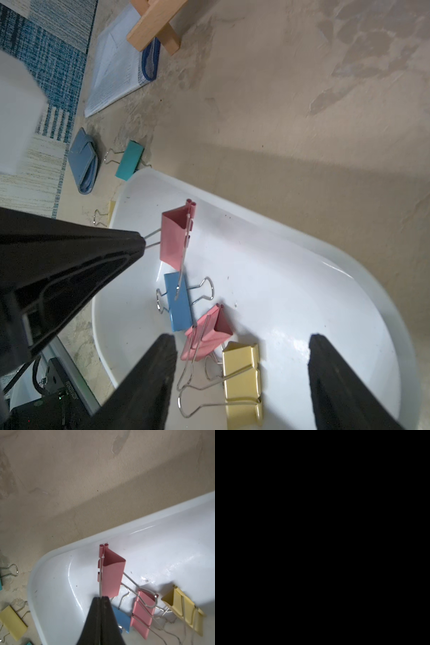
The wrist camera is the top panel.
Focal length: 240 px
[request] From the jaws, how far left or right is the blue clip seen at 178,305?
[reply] 62 mm left
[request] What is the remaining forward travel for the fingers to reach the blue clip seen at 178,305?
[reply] 109 mm
